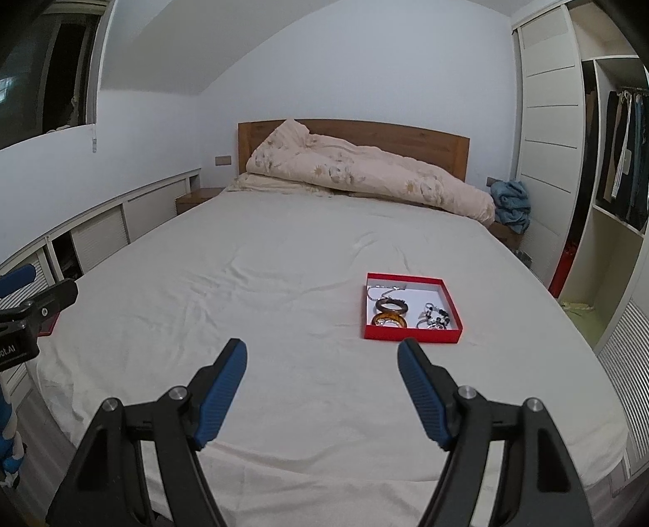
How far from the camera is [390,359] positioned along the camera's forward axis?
0.43 metres

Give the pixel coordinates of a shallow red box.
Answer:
[408, 332]

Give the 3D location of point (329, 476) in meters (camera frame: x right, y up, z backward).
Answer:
(0.007, -0.271, -0.243)

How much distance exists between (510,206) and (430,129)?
0.82 meters

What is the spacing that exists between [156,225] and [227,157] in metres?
0.85

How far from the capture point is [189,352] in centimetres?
41.6

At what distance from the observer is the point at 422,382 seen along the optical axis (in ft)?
0.27

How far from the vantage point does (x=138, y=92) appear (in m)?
1.08

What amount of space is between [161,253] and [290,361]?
2.226 ft

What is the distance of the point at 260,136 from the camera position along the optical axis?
184.1cm

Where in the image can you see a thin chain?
(383,291)

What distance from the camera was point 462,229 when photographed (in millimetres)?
1143

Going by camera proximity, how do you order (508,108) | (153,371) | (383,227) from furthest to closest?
1. (508,108)
2. (383,227)
3. (153,371)

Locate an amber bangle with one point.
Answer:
(389, 317)

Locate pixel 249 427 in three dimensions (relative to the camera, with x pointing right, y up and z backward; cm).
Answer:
(-10.7, -23.4, -30.1)

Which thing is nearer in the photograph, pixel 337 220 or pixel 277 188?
pixel 337 220

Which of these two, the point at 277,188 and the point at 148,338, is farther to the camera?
the point at 277,188

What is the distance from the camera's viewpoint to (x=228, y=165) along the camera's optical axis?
6.717 ft

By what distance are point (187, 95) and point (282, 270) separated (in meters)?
1.99

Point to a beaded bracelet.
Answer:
(438, 316)

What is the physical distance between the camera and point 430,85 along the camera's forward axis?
4.834ft
